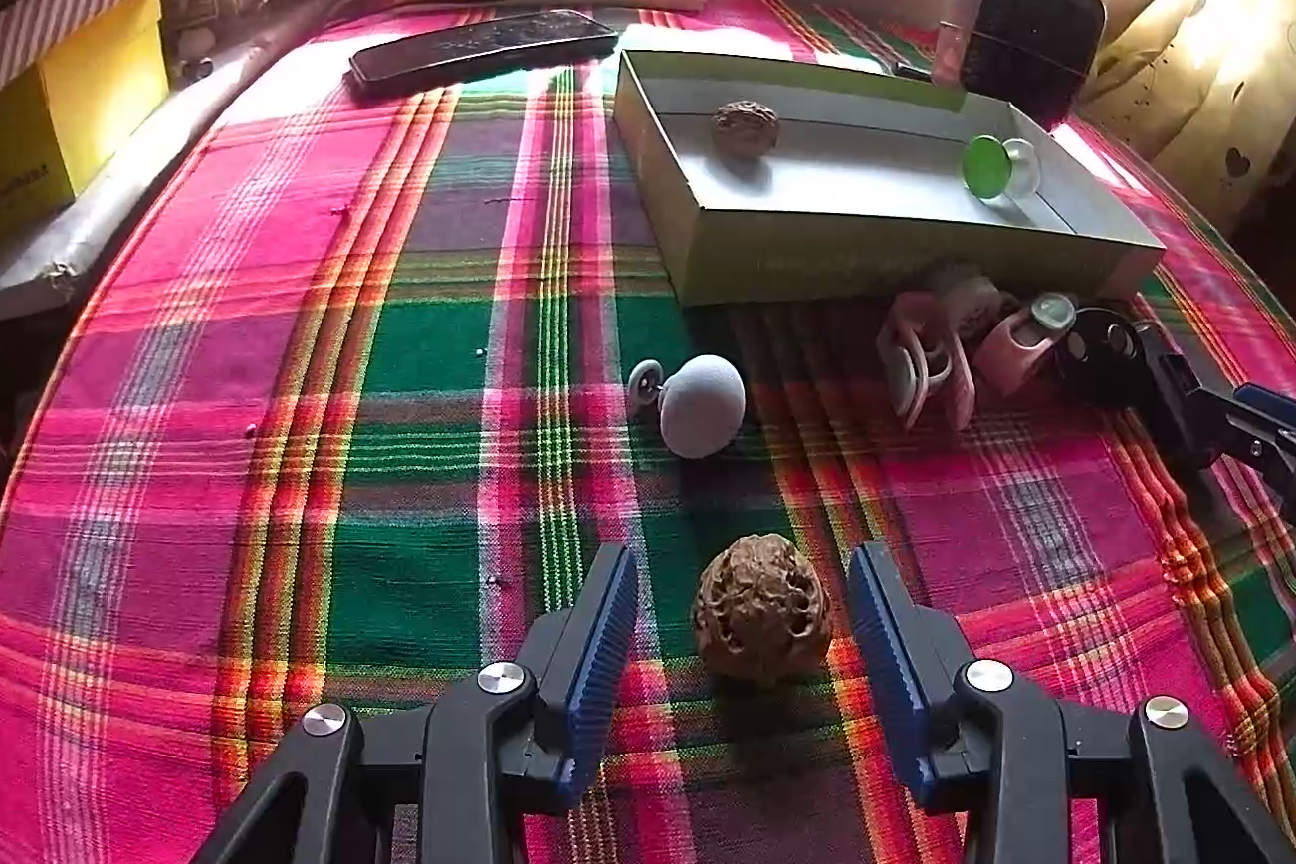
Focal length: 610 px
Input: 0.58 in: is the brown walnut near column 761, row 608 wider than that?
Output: yes
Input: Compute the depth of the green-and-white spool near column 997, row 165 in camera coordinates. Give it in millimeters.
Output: about 276 mm
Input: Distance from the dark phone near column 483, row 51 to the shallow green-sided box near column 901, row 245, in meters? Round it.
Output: about 0.26 m
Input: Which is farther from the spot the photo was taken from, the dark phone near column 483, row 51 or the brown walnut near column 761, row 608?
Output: the dark phone
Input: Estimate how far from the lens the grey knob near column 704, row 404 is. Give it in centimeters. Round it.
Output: about 14 cm
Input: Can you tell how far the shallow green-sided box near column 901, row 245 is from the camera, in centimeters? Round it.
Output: about 19 cm
